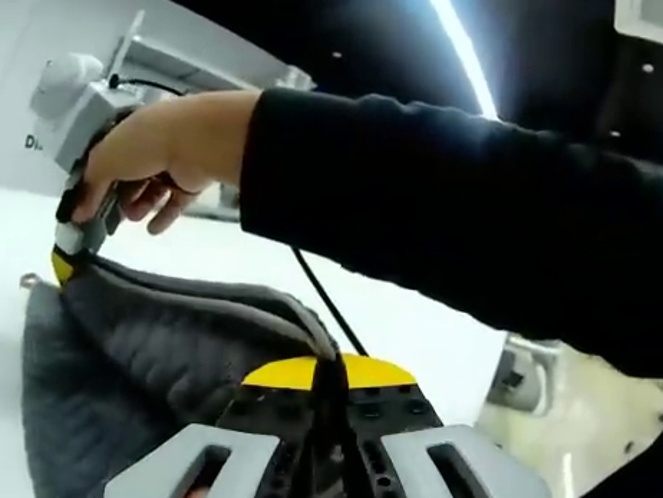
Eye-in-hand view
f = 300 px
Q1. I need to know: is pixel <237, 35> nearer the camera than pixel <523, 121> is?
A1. Yes

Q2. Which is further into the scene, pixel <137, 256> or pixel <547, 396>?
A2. Pixel <547, 396>

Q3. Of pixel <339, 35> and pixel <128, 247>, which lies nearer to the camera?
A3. Pixel <128, 247>

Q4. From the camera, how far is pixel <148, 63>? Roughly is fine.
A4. Roughly 1.9 m

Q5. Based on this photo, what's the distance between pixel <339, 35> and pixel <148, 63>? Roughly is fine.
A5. Roughly 2.0 m

